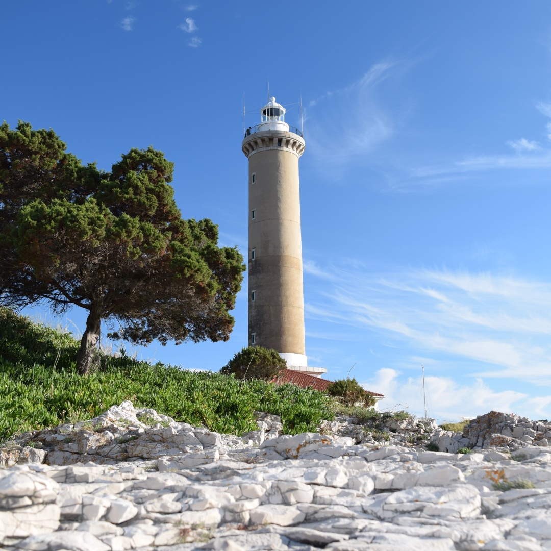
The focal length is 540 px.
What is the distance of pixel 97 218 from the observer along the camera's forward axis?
44.5 ft

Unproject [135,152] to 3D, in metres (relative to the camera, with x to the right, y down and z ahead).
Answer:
(-4.28, -3.76, 16.50)

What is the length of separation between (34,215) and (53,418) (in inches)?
234

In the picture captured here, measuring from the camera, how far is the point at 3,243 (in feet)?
46.7

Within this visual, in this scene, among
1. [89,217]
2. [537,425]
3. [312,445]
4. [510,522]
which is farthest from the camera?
[89,217]

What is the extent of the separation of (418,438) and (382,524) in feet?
29.8

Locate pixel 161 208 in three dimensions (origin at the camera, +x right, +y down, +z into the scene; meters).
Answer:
(-3.48, -2.06, 16.50)

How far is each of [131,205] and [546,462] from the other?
1281cm

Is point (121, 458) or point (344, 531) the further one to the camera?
point (121, 458)

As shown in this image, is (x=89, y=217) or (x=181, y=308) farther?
(x=181, y=308)

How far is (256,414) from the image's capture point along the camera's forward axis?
41.0 feet

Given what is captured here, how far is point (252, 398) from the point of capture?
511 inches

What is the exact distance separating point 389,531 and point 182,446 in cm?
486

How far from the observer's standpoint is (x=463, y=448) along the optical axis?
933cm

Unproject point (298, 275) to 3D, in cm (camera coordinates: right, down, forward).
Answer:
(137, -2, 3256)

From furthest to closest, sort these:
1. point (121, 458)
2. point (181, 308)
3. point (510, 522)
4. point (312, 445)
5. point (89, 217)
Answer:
point (181, 308), point (89, 217), point (121, 458), point (312, 445), point (510, 522)

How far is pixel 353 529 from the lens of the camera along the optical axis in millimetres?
3555

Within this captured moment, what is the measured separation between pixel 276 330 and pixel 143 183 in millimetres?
16915

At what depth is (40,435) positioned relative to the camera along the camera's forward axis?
8508 mm

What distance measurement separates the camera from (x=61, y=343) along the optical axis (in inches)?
644

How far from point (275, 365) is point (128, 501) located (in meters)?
16.7

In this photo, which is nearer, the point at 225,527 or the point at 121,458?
the point at 225,527

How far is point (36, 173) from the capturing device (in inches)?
657
